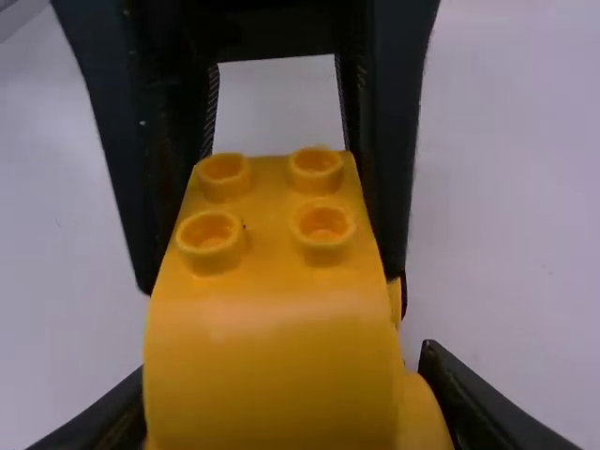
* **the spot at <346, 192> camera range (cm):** 6.5
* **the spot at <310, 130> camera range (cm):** 18.9
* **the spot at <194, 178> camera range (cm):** 6.9
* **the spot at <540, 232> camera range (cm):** 13.6
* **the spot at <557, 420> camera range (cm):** 9.4
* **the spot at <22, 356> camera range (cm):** 11.4
